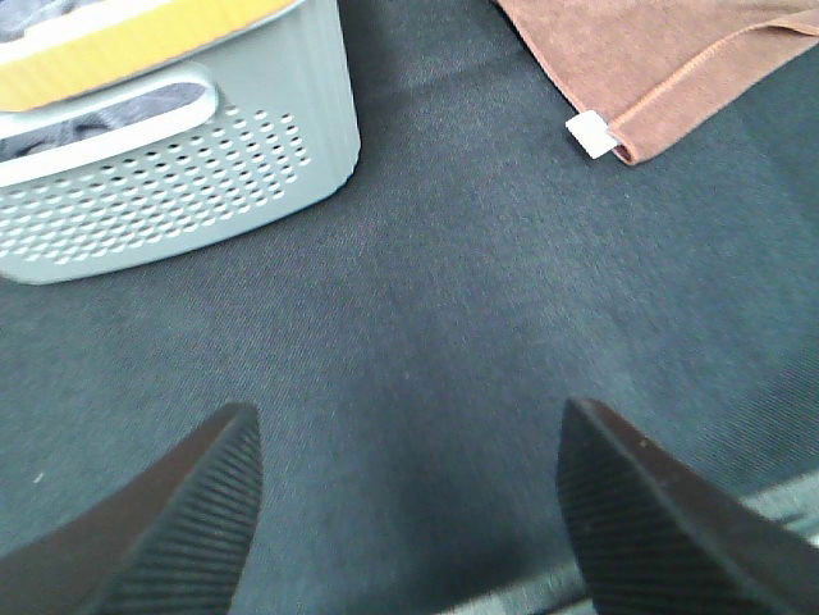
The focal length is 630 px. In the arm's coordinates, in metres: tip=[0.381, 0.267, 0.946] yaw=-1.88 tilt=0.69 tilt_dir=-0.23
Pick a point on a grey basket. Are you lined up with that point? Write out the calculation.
Grey basket: at (177, 182)
Where the gripper would land if it went straight down: (423, 473)
Gap right in the image ≈ -0.108 m
Gap up in the image ≈ 0.122 m
Image right, in the arm's axes = (cos(yaw), sin(yaw)) = (cos(-1.88), sin(-1.88)) = (-0.304, -0.953)
Image up, in the arm's axes = (-sin(yaw), cos(yaw)) = (0.953, -0.304)
Move = gap right * image right + gap up * image up = -0.108 * (-0.304, -0.953) + 0.122 * (0.953, -0.304) = (0.149, 0.066) m
Target = tip + move = (0.381, 0.267) + (0.149, 0.066) = (0.530, 0.333) m
Distance to move = sqrt(0.149^2 + 0.066^2) = 0.163 m
Lined up (within 0.02 m)? 0.163 >= 0.02, so no
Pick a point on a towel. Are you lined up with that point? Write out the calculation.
Towel: at (655, 64)
Where the gripper would land if it went straight down: (423, 473)
Gap right in the image ≈ 0.141 m
Gap up in the image ≈ 0.238 m
Image right, in the arm's axes = (cos(yaw), sin(yaw)) = (cos(-1.88), sin(-1.88)) = (-0.304, -0.953)
Image up, in the arm's axes = (-sin(yaw), cos(yaw)) = (0.953, -0.304)
Move = gap right * image right + gap up * image up = 0.141 * (-0.304, -0.953) + 0.238 * (0.953, -0.304) = (0.184, -0.207) m
Target = tip + move = (0.381, 0.267) + (0.184, -0.207) = (0.565, 0.060) m
Distance to move = sqrt(0.184^2 + (-0.207)^2) = 0.277 m
Lined up (within 0.02 m)? 0.277 >= 0.02, so no
